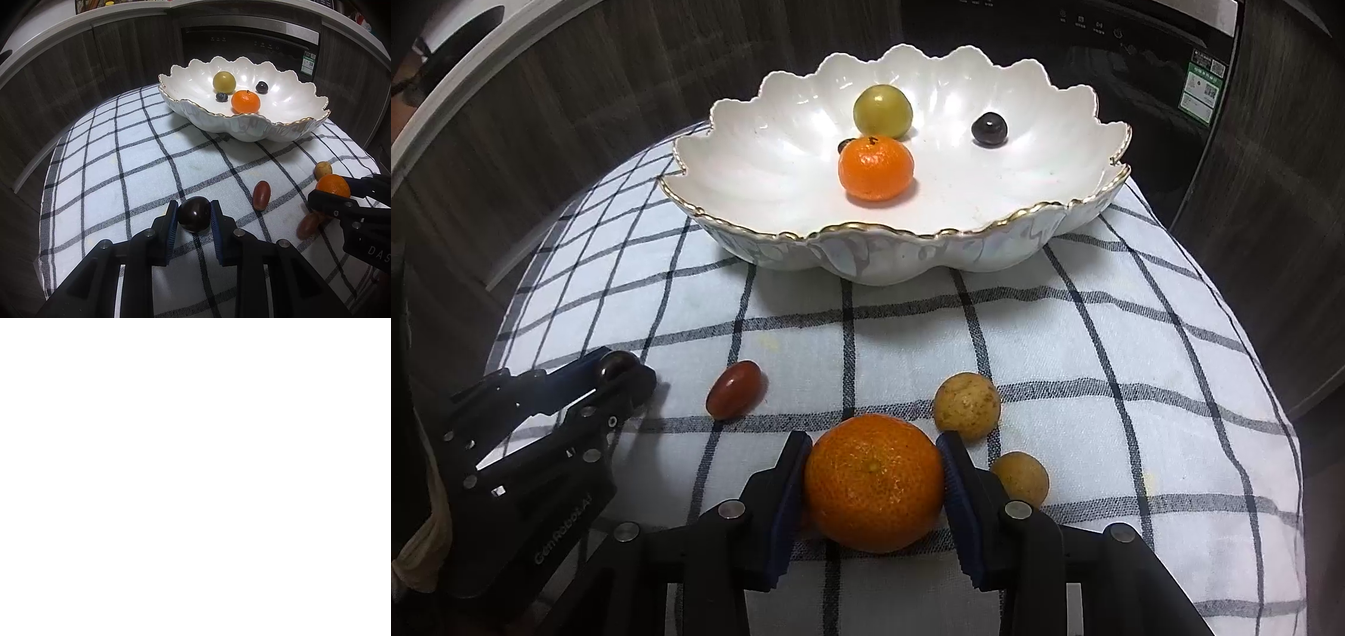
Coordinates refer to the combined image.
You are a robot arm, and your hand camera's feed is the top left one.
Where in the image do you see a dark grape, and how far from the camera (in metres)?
[194, 215], 0.107 metres

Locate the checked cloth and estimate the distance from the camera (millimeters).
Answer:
(102, 156), 196 millimeters

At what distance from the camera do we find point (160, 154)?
19.1 cm

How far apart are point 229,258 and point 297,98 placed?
0.313 metres

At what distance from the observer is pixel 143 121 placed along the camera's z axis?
9.71 inches

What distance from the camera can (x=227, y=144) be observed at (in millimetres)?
194

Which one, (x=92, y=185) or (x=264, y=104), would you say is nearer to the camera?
(x=92, y=185)

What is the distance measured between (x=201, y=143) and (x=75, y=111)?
1.724 ft

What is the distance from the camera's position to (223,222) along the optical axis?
8.5 cm

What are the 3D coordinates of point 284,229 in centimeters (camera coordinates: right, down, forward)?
(8.9, 6.1, 11.5)

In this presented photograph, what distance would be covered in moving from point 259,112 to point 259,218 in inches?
7.18

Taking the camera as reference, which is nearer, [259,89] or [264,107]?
[264,107]

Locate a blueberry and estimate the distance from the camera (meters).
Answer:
[221,97], 0.250 meters

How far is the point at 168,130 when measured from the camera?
0.224m

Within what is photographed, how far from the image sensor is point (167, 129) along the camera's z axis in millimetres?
226

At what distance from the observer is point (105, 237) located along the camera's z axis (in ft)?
0.400

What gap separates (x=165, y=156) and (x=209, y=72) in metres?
0.238

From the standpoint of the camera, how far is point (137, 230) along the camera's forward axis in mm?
128

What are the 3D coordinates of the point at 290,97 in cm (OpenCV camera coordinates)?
(20.5, -14.4, 24.0)

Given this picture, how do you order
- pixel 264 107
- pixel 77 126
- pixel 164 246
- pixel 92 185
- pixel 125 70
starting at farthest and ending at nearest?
1. pixel 125 70
2. pixel 77 126
3. pixel 264 107
4. pixel 92 185
5. pixel 164 246
